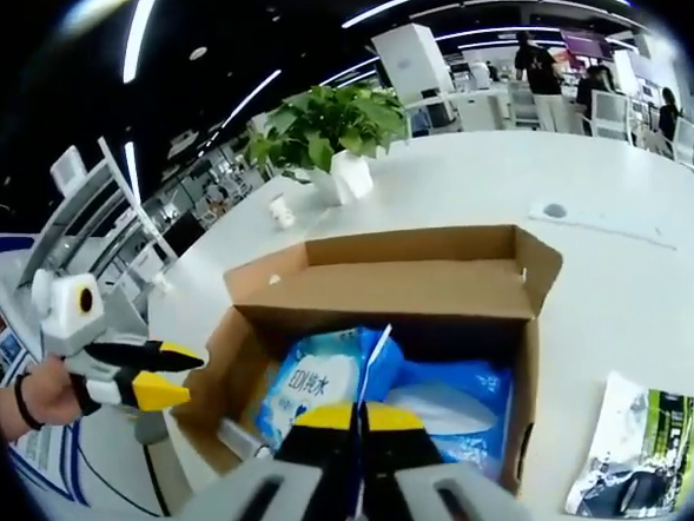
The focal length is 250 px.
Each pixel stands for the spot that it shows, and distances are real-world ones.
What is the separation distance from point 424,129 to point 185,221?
12.238 ft

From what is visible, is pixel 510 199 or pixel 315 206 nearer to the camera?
pixel 510 199

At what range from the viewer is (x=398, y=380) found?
147 mm

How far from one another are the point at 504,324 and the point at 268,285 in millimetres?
275

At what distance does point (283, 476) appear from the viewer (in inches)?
1.75

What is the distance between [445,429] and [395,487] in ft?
0.293

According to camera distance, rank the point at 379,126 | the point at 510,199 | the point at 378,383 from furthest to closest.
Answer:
the point at 379,126
the point at 510,199
the point at 378,383

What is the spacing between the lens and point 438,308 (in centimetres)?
15.1

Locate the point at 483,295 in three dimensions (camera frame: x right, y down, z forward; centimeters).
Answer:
(9.6, 2.3, 15.5)

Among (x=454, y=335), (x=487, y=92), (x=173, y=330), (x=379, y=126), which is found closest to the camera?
(x=454, y=335)

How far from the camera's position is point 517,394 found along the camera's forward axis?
0.317ft

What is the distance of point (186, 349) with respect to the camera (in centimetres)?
19.7

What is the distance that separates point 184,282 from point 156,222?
533.2 cm

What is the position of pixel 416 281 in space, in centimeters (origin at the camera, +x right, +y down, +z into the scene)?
(6.3, 1.8, 21.7)

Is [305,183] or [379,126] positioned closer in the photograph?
[379,126]

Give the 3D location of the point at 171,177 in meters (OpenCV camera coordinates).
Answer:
(-4.152, -2.082, 4.579)

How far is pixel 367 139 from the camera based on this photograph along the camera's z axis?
1.599 feet

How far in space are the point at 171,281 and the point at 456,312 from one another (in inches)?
46.09

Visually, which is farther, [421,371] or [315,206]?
[315,206]

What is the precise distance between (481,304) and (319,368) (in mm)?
112

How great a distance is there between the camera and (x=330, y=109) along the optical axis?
449 mm

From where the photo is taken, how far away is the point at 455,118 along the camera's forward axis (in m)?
3.609

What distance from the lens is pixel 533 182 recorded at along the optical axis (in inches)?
14.31
